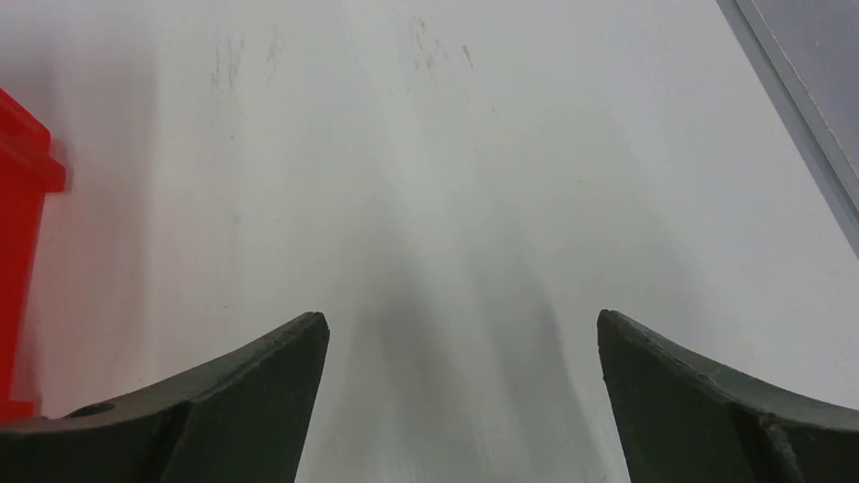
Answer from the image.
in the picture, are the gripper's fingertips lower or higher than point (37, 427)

Higher.

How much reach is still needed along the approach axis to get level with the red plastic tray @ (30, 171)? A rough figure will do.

49 mm.

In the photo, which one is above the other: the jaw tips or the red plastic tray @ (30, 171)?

The red plastic tray @ (30, 171).

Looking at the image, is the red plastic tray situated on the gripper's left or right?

Left.

